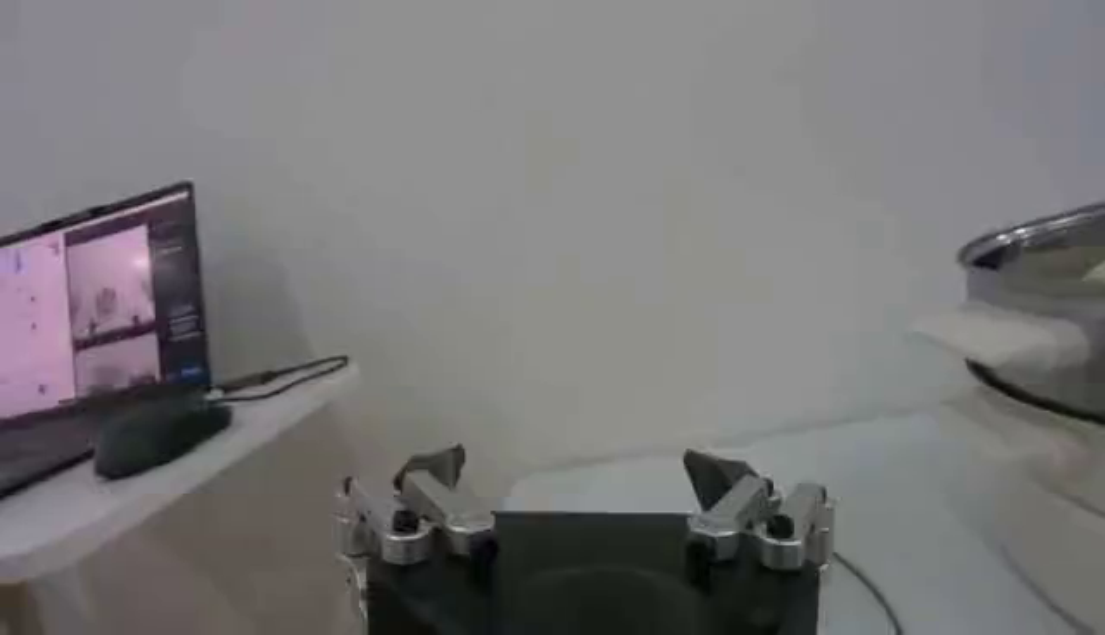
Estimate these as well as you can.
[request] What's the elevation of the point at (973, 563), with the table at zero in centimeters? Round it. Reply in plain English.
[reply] Measured up from the table, the point at (973, 563) is at 0 cm.
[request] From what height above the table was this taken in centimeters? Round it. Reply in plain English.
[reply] The camera is 32 cm above the table.
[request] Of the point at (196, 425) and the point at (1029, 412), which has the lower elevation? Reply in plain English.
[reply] Of the point at (196, 425) and the point at (1029, 412), the point at (1029, 412) is lower.
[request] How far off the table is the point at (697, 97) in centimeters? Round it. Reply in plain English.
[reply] Relative to the table, the height of the point at (697, 97) is 40 cm.
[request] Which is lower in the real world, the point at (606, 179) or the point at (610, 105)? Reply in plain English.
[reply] The one that's lower is the point at (606, 179).
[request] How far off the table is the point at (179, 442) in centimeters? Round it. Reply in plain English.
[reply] Relative to the table, the height of the point at (179, 442) is 23 cm.
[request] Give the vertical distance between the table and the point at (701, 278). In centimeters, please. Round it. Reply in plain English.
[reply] Relative to the table, the height of the point at (701, 278) is 20 cm.
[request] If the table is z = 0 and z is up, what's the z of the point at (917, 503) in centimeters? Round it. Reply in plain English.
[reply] The point at (917, 503) is 0 cm above the table.
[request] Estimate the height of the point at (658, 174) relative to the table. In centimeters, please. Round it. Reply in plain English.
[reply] The point at (658, 174) is 33 cm above the table.
